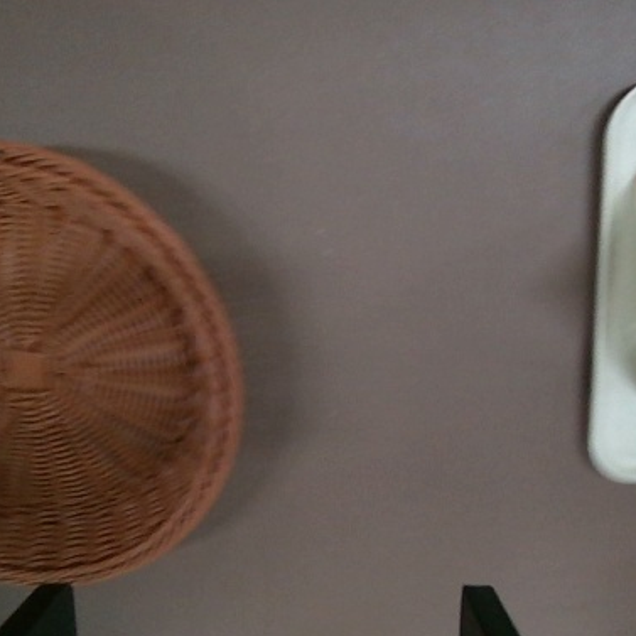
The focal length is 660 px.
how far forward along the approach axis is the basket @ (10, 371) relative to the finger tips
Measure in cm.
about 29.5 centimeters
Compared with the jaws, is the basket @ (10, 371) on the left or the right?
left
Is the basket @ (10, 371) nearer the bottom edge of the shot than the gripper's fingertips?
no
